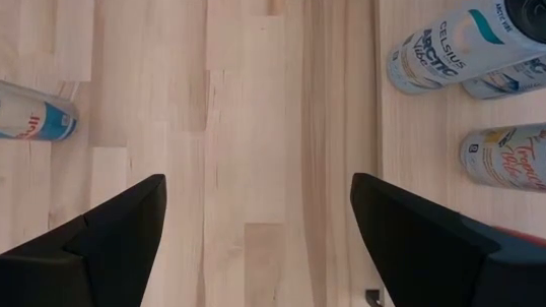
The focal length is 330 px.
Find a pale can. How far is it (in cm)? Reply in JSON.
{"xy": [508, 154], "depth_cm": 26.6}
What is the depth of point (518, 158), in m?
0.26
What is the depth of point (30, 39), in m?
0.40
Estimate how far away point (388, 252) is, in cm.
8.6
